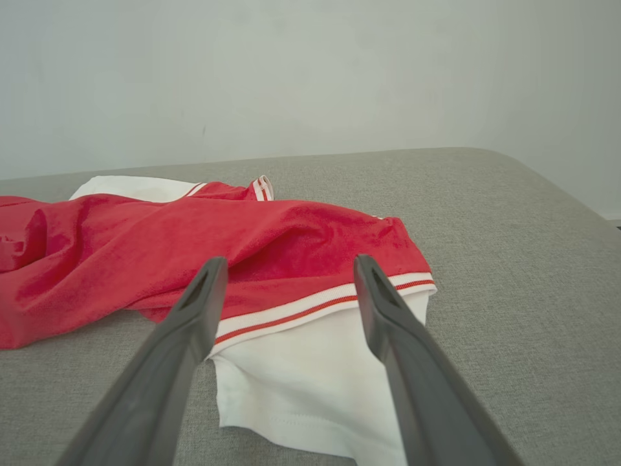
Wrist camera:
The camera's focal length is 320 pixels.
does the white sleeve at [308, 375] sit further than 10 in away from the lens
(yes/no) no
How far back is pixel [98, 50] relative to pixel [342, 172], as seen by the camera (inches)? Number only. 5.3
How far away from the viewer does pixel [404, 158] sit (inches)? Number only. 18.4
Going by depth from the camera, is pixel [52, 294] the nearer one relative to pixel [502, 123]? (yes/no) yes
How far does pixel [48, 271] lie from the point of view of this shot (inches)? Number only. 8.4
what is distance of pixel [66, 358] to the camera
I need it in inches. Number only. 7.8
